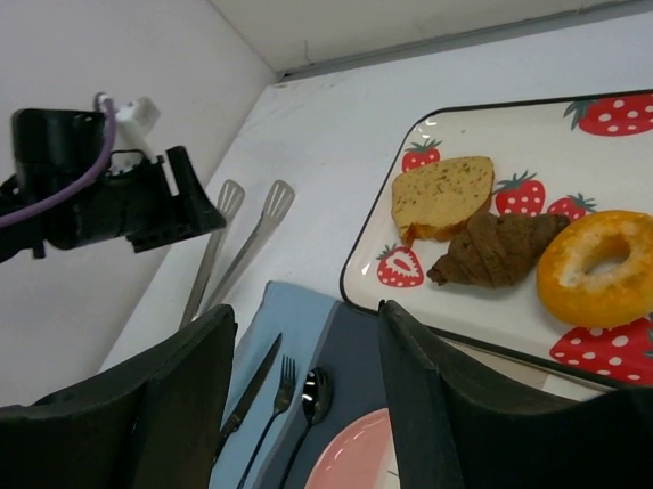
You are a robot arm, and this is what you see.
### If the robot moves its gripper to the left, does the gripper head away from the donut? Answer yes or no.
yes

### From the camera's perspective, does the hand sit right or left of the strawberry tray at [582, 155]?
left

### To get the strawberry tray at [582, 155] onto the donut, is the required image direction down or up?
down

### Would advancing the gripper 200 mm along its pointing direction carry the fingertips beyond the point level with the donut? Answer yes or no.
yes

### Is 200 mm of forward travel too little to carry the fingertips to the point where they line up with the strawberry tray at [582, 155]? Answer yes or no.
yes

